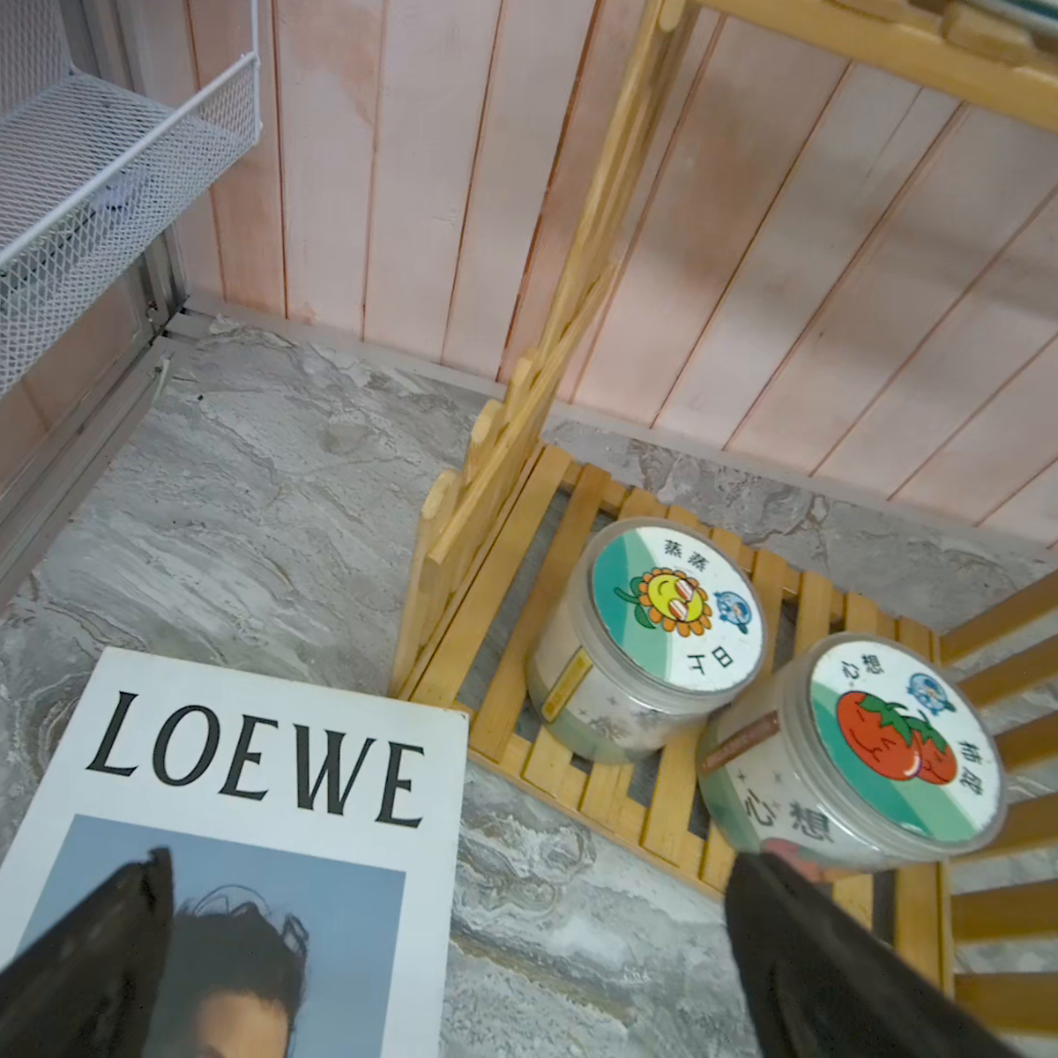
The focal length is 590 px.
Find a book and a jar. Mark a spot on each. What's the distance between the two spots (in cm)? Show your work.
Book: pixel (296, 787), depth ≈ 24.9 cm
Jar: pixel (649, 651), depth ≈ 23.3 cm
Offset in the image plane ≈ 15.3 cm
Depth offset = 24.9 - 23.3 = 1.6 cm
Distance = √(offset in the image plane² + depth offset²) = √(15.3² + 1.6²) = 15.4 cm
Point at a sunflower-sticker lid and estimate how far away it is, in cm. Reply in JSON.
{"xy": [678, 607], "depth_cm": 24.5}
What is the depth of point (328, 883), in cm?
23.1
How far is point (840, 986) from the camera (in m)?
0.070
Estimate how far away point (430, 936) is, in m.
0.227
